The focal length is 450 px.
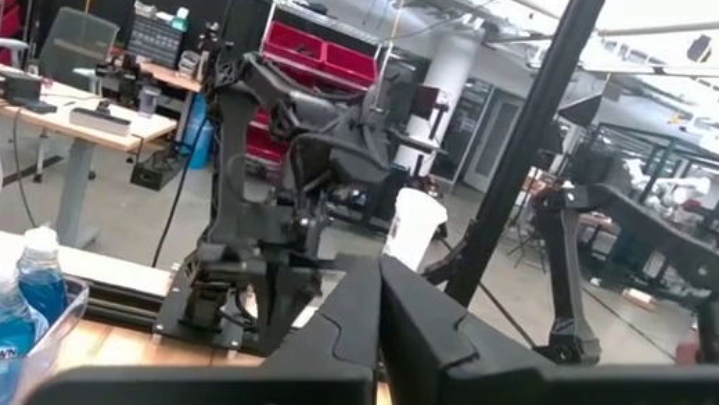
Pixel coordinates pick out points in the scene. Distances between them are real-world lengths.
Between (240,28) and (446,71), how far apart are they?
7.428 feet

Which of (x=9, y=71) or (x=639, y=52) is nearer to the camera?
(x=9, y=71)

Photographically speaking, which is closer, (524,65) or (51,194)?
(51,194)

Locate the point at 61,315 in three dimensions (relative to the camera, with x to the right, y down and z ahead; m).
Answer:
(-0.311, 0.118, 0.450)

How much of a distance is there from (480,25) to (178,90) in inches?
129.95

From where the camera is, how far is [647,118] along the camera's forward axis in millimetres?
4958

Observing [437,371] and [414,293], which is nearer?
[437,371]

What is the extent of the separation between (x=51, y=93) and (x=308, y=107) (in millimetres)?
1942

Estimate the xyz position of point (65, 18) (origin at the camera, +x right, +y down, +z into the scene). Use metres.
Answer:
(-2.167, -1.355, 3.176)

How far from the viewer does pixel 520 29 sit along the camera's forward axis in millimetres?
4999

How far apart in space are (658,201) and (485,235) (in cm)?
504.7

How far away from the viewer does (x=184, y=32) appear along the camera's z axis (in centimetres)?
399.1

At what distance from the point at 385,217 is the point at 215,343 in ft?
11.86

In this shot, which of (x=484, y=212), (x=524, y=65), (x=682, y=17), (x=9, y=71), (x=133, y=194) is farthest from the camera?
(x=524, y=65)

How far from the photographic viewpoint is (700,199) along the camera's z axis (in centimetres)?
446.5

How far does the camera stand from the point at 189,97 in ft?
11.54

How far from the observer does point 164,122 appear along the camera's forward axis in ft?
6.95

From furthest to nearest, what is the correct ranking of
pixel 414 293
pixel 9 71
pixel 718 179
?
pixel 718 179 > pixel 9 71 > pixel 414 293

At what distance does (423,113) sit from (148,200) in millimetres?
2308

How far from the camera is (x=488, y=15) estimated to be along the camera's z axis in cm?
494.9

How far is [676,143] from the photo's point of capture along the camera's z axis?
4879mm

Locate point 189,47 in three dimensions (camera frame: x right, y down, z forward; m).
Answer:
(-1.566, -1.418, 4.028)

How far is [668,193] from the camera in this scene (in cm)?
467.7
